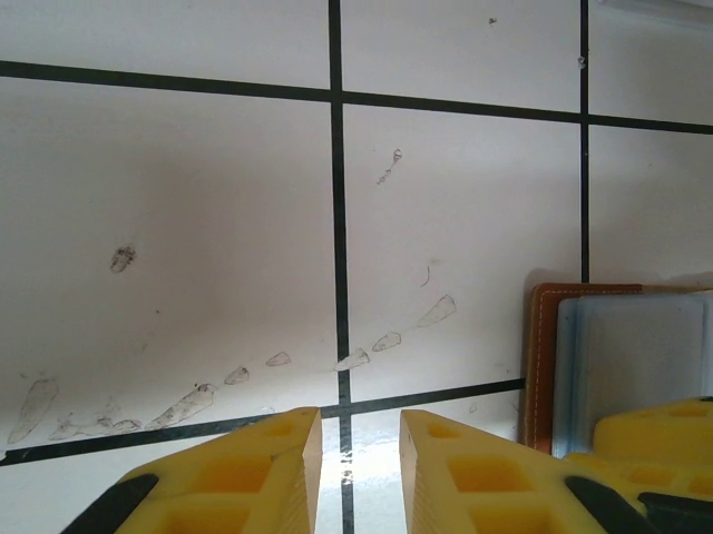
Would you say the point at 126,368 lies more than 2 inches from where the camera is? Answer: yes
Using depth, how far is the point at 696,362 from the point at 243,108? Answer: I get 7.7 inches.
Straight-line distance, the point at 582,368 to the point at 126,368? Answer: That's roughly 5.9 inches.
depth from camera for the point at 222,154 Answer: It's about 5.0 inches away.
